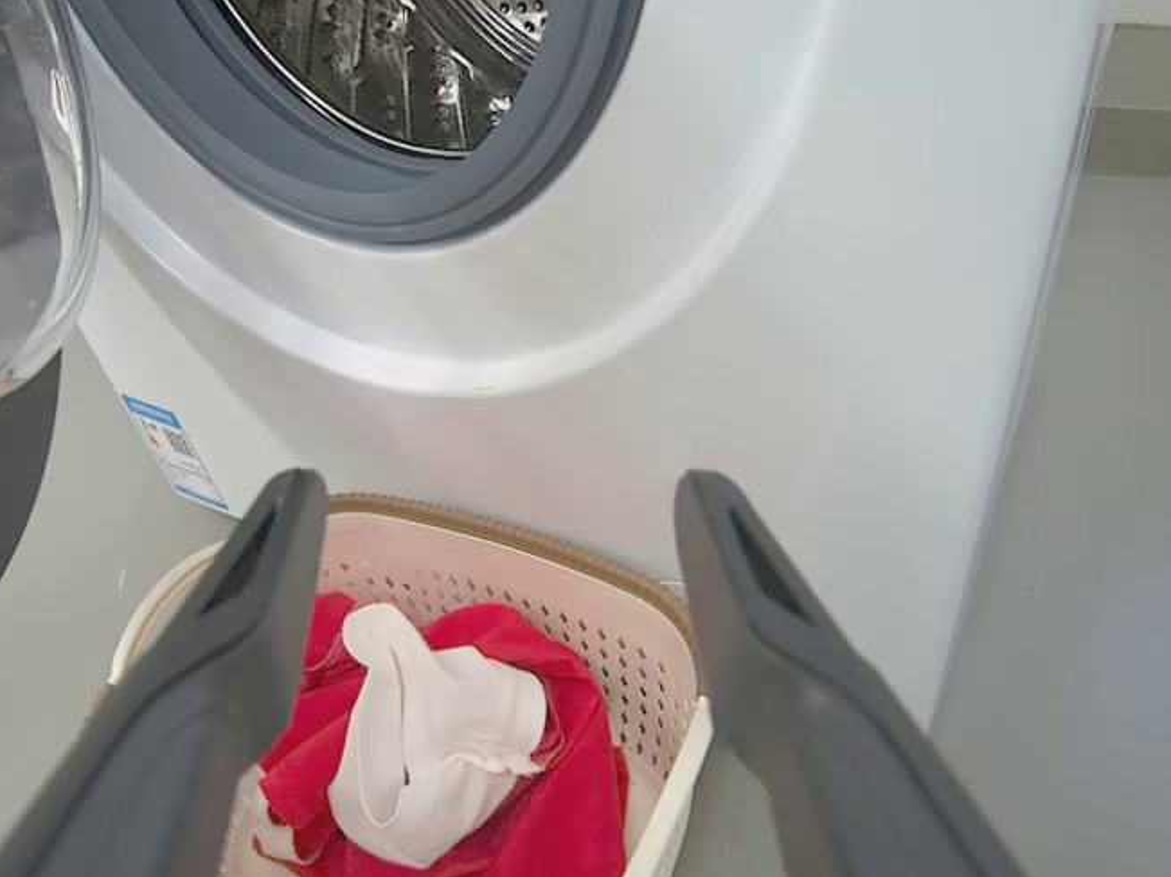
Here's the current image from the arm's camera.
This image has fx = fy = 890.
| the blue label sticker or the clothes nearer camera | the clothes |
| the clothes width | 9.4cm |
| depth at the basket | 49.7cm |
